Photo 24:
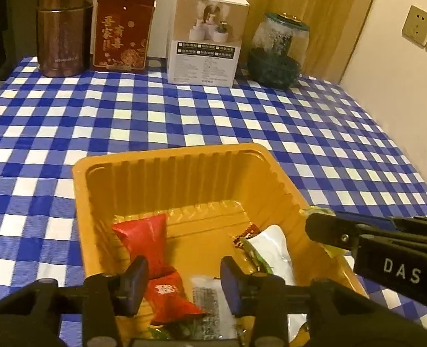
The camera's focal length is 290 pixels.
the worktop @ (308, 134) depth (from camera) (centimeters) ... 51.6
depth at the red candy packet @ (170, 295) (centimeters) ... 21.3
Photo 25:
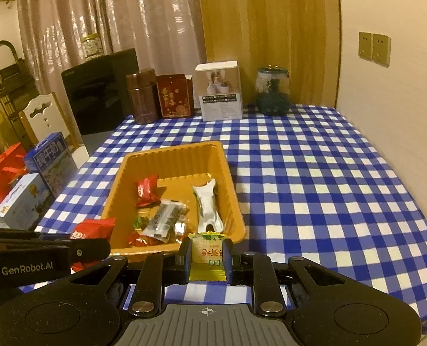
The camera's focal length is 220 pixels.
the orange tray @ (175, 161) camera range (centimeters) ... 47.6
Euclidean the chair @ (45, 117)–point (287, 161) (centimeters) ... 154.3
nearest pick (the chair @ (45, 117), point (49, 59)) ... chair @ (45, 117)
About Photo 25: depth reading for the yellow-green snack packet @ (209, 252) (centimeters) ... 12.5
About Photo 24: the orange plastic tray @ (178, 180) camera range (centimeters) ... 30.1
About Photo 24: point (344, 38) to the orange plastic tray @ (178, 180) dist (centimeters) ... 68.7
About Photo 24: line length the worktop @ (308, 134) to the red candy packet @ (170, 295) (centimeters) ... 40.9
